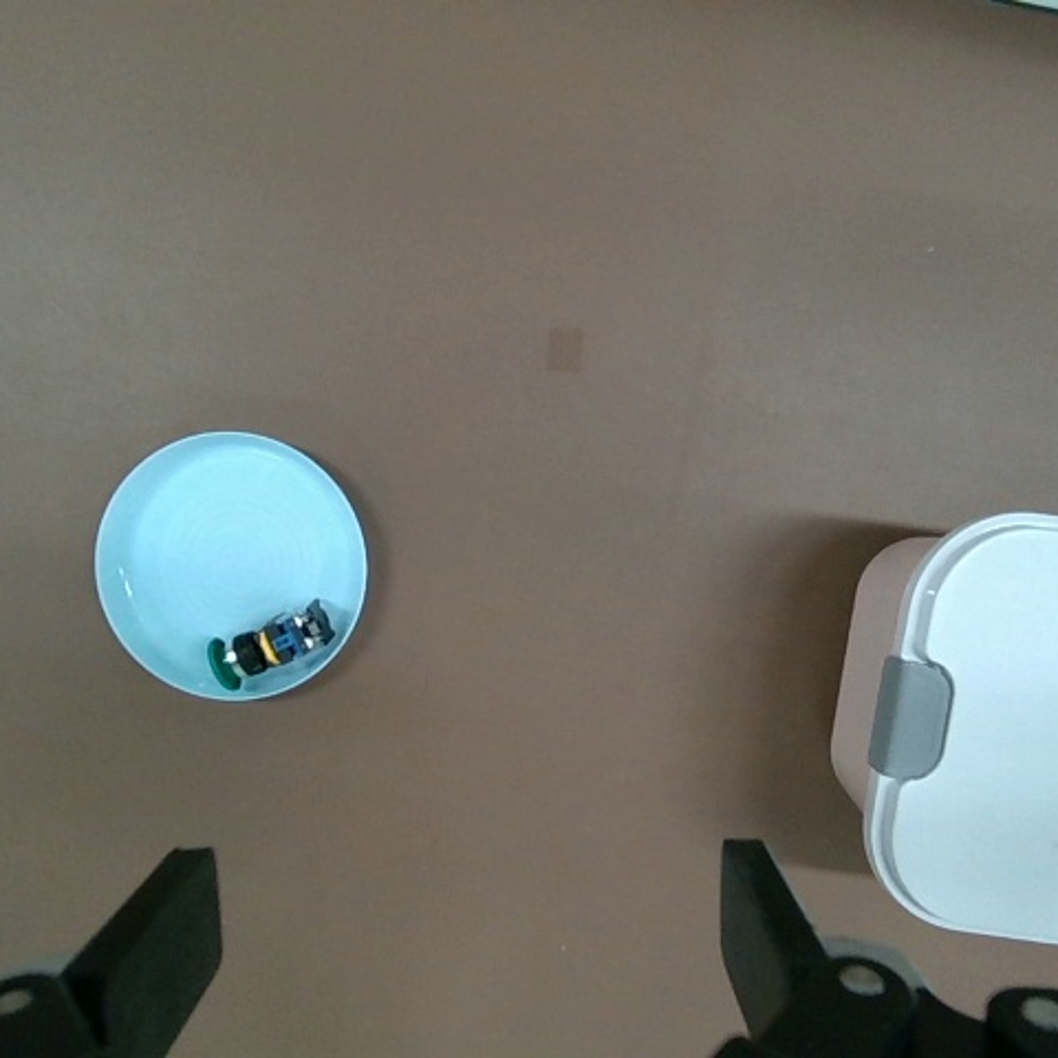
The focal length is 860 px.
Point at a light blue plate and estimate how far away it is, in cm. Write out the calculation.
Location: (225, 530)
Endpoints: (95, 566), (366, 566)
Size in pixels = 366 - 95 = 271 px
True size ~ 18.5 cm
Depth = focal length * true size / size in pixels = 860 * 18.5 / 271 = 58.7 cm
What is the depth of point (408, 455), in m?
0.595
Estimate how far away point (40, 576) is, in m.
0.596
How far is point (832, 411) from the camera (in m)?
0.598
